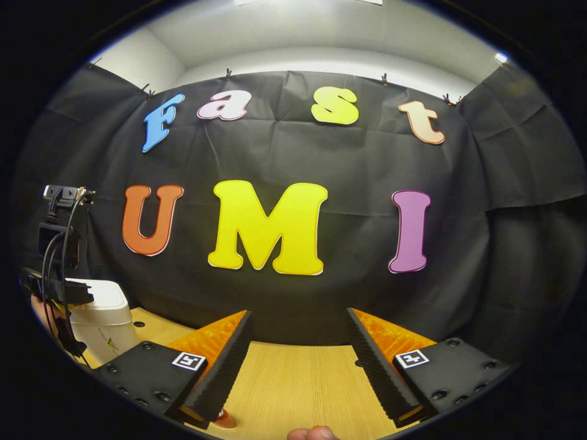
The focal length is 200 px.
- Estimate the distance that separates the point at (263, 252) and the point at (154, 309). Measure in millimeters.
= 584
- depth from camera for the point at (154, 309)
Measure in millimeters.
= 583
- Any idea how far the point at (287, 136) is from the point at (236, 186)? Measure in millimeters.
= 282
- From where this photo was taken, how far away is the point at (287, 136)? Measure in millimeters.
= 674
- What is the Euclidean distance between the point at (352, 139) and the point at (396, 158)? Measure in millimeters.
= 191
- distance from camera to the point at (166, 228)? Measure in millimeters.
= 610
